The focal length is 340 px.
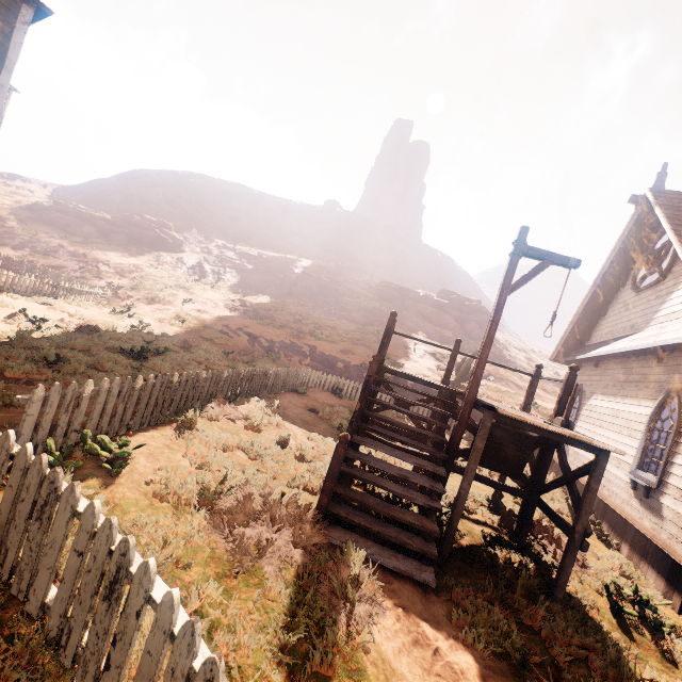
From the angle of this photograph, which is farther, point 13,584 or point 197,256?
point 197,256

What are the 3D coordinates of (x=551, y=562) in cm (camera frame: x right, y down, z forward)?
(373, 392, 605)

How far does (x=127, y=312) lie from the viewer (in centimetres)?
2178

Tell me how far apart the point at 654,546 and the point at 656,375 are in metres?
4.03

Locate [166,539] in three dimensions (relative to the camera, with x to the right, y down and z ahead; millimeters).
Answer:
(-1829, 2087, 3580)

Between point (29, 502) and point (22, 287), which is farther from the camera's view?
point (22, 287)

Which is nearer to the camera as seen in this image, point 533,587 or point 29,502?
point 29,502

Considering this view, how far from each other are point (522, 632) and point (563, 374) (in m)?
51.1

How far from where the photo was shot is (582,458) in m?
11.2

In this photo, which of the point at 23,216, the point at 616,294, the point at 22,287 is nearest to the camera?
the point at 616,294

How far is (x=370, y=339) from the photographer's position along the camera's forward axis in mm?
30328

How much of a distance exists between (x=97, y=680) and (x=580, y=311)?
657 inches

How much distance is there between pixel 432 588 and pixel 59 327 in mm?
14883

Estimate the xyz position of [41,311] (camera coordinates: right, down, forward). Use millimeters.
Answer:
(-13058, -1276, 14844)

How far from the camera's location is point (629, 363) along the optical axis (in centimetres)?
1020

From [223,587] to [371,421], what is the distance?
18.8 feet

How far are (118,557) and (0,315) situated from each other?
1476cm

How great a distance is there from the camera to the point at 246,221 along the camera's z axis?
207 ft

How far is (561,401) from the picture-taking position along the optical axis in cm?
642

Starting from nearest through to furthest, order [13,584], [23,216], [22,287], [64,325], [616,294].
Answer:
[13,584], [64,325], [616,294], [22,287], [23,216]

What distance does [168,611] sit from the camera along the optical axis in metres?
1.90

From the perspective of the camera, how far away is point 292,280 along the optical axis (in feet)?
150

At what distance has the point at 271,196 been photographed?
7069cm
